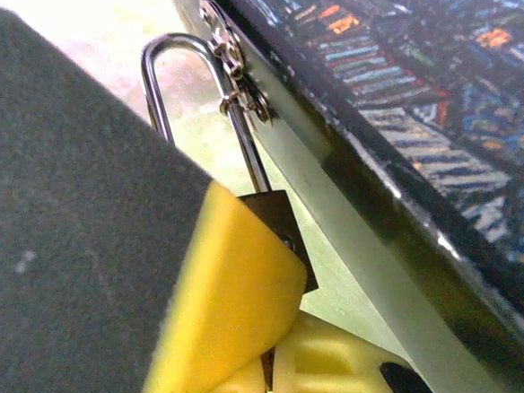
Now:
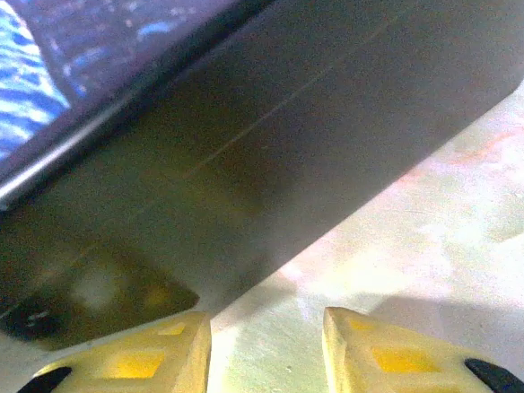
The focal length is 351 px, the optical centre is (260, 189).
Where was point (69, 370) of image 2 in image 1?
on the gripper
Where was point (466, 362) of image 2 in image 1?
on the gripper
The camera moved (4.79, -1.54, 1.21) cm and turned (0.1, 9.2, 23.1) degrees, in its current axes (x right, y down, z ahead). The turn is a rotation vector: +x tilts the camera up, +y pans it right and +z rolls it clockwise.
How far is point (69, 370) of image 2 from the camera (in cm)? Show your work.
Match in image 1: it moves with the camera, so can't triangulate
Depth ≈ 6.3 cm
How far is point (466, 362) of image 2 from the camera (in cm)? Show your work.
Match in image 1: it moves with the camera, so can't triangulate
Depth ≈ 6.2 cm
